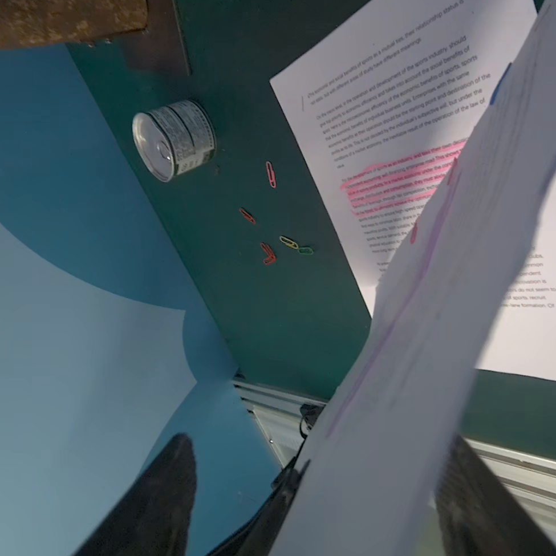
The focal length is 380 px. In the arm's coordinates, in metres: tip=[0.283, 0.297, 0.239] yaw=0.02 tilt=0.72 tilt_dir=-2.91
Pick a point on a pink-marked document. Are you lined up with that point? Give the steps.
Pink-marked document: pixel (410, 98)
Going straight down, the gripper lands at: (551, 157)
Error right in the image ≈ -0.099 m
Error up in the image ≈ 0.017 m
Image right, in the arm's axes = (cos(yaw), sin(yaw)) = (cos(0.02), sin(0.02)) = (1.000, 0.020)
Image up, in the arm's axes = (-sin(yaw), cos(yaw)) = (-0.020, 1.000)
Move = error right * image right + error up * image up = -0.099 * (1.000, 0.020) + 0.017 * (-0.020, 1.000) = (-0.099, 0.015) m
Goal = tip + move = (0.283, 0.297) + (-0.099, 0.015) = (0.184, 0.312) m
Length of the move = sqrt((-0.099)^2 + 0.015^2) = 0.100 m
Lined up (within 0.02 m)? 0.100 >= 0.02, so no
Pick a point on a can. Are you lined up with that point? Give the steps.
Can: pixel (173, 138)
Going straight down, the gripper lands at: (551, 157)
Error right in the image ≈ -0.342 m
Error up in the image ≈ -0.056 m, ignoring height (the point only appears above the landing spot because of the viewpoint)
Image right, in the arm's axes = (cos(yaw), sin(yaw)) = (cos(0.02), sin(0.02)) = (1.000, 0.020)
Image up, in the arm's axes = (-sin(yaw), cos(yaw)) = (-0.020, 1.000)
Move = error right * image right + error up * image up = -0.342 * (1.000, 0.020) + (-0.056) * (-0.020, 1.000) = (-0.341, -0.063) m
Goal = tip + move = (0.283, 0.297) + (-0.341, -0.063) = (-0.058, 0.234) m
Length of the move = sqrt((-0.341)^2 + (-0.063)^2) = 0.347 m
Lined up (within 0.02 m)? 0.347 >= 0.02, so no
